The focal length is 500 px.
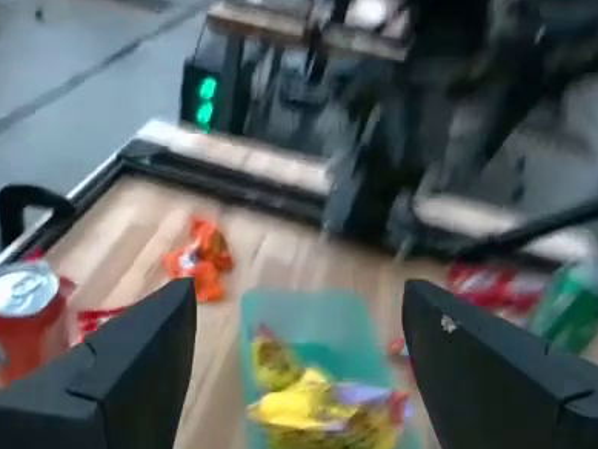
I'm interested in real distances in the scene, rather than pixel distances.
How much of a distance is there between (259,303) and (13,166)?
209.0 centimetres

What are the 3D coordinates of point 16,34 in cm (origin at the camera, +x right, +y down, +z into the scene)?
(-202.5, -136.0, 337.3)

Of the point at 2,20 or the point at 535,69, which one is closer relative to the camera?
the point at 535,69

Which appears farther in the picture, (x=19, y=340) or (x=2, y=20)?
(x=2, y=20)

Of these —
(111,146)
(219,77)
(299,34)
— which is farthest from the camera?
(111,146)

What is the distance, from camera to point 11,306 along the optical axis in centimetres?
34.6

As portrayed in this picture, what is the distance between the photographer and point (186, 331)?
94 mm

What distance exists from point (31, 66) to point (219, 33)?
2.04 metres

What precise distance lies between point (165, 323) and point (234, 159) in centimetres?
74.6

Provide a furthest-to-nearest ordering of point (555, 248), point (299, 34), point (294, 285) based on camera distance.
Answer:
point (299, 34) → point (555, 248) → point (294, 285)

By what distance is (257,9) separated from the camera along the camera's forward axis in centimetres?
170.8

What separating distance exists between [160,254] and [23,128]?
7.404 ft

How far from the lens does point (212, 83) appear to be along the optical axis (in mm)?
2176

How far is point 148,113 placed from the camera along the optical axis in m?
2.82

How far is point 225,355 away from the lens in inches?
19.93

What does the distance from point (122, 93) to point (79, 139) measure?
647mm

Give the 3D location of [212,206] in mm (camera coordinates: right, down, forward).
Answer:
(-125, -26, 710)

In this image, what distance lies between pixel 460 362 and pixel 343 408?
350 millimetres

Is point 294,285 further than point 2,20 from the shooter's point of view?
No

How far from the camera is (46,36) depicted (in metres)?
3.46

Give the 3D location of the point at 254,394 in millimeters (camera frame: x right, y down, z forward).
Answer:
(-38, 142, 416)

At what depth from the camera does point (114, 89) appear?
297.5 cm

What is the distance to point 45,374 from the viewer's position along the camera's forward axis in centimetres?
6.2
